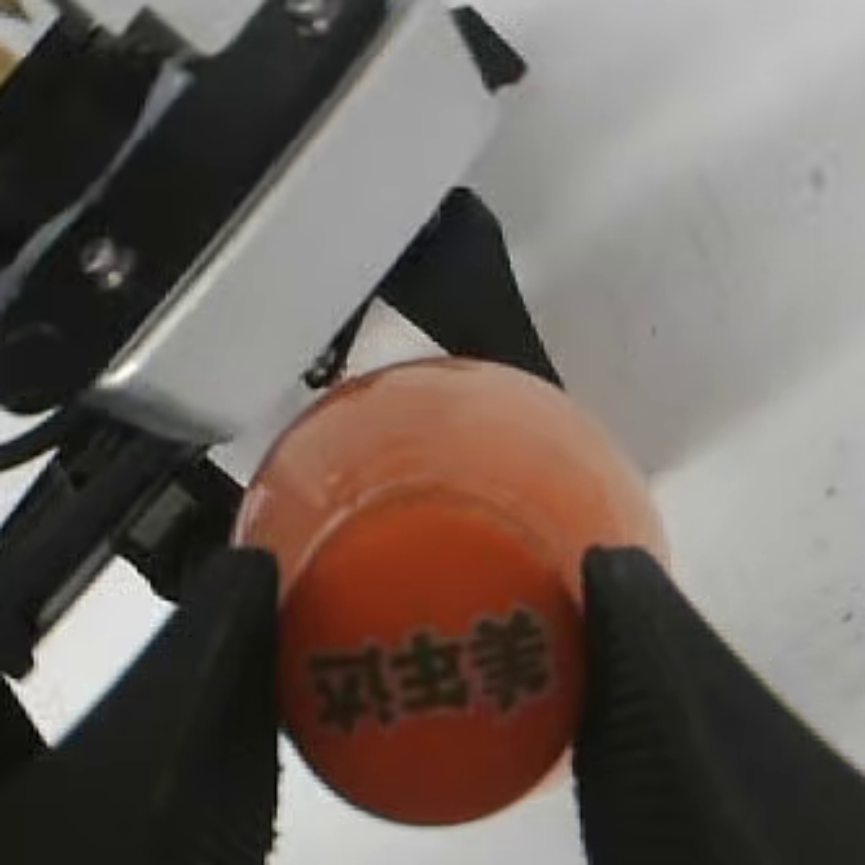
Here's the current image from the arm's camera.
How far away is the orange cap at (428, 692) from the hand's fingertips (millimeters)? 7
